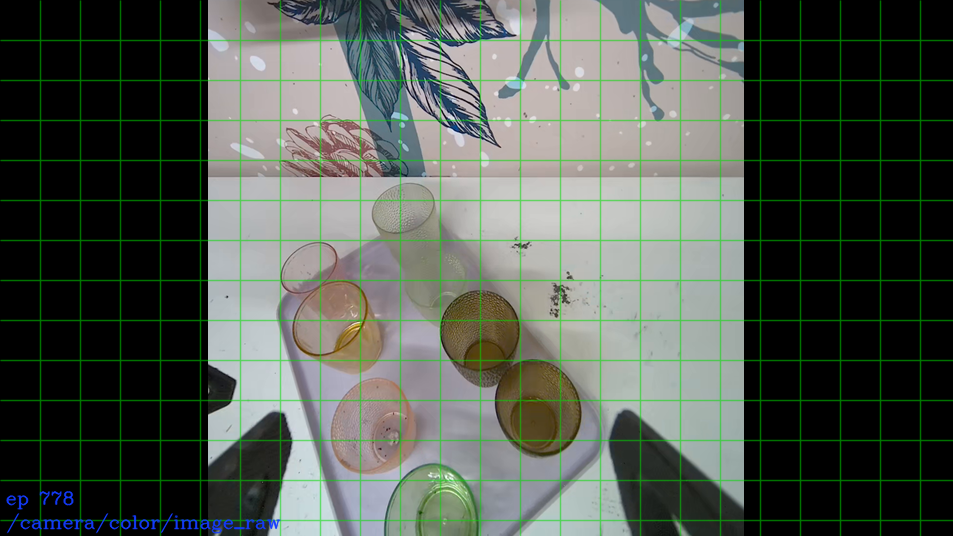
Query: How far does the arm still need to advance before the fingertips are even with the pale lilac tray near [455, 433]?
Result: about 16.7cm
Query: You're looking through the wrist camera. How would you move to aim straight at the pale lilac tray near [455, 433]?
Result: right: 0.8cm, down: 24.8cm
